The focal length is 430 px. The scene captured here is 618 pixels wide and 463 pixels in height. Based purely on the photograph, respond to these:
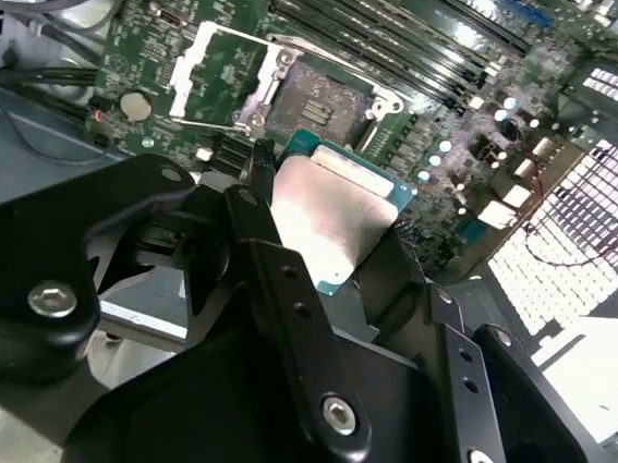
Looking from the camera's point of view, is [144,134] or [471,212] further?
[471,212]

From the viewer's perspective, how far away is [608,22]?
0.214 metres

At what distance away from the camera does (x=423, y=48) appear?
283mm

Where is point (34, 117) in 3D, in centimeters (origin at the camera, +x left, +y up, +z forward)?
(19.5, 8.1, 29.7)

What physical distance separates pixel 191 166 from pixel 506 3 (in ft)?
0.747

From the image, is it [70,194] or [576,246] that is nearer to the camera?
[70,194]

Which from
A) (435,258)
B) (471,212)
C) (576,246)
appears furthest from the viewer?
(435,258)

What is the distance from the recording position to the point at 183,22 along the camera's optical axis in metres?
0.269

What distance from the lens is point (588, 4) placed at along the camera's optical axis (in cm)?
21.2

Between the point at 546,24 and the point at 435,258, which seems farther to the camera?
the point at 435,258

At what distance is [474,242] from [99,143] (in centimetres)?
29.7

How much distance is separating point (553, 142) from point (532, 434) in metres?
0.267

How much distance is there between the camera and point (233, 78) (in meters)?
0.290

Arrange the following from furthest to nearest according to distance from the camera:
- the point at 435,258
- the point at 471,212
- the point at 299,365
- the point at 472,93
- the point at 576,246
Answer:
1. the point at 435,258
2. the point at 471,212
3. the point at 472,93
4. the point at 576,246
5. the point at 299,365

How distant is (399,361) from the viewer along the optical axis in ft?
0.299

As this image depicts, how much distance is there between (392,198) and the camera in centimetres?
14.2

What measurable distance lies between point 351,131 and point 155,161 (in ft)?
0.727

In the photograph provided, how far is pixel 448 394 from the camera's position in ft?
0.259

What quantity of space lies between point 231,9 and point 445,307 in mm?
235

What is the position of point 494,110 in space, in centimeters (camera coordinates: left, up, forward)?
(-12.9, 8.5, 30.7)

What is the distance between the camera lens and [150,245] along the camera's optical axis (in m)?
0.100

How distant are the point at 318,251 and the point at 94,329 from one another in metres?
0.094

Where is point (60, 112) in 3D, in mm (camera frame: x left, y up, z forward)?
(184, 88, 312)
